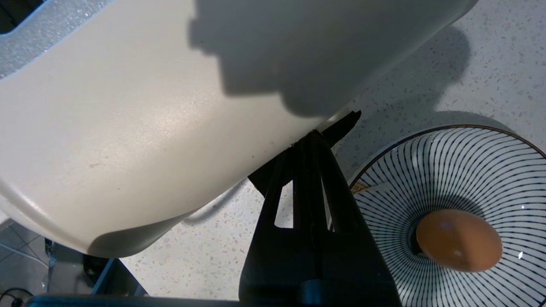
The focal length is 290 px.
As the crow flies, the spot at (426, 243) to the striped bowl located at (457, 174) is 0.057 m.
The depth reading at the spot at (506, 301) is 0.227 m.
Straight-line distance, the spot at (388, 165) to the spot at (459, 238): 0.068 m.
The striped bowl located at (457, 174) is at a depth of 0.213 m.
